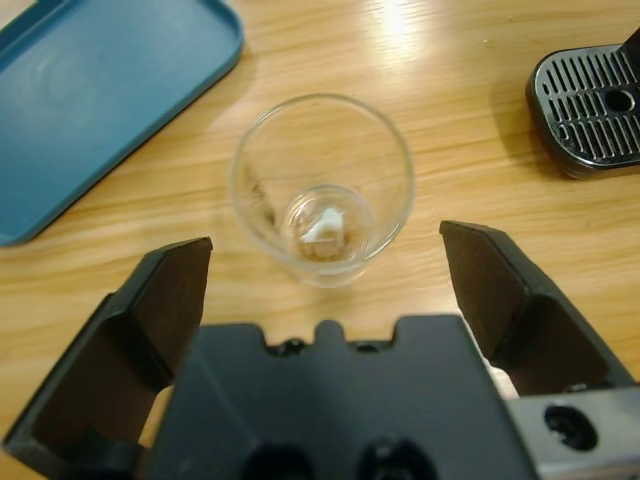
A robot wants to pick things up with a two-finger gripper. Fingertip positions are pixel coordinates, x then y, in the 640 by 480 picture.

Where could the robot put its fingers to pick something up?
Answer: [[222, 210], [355, 96]]

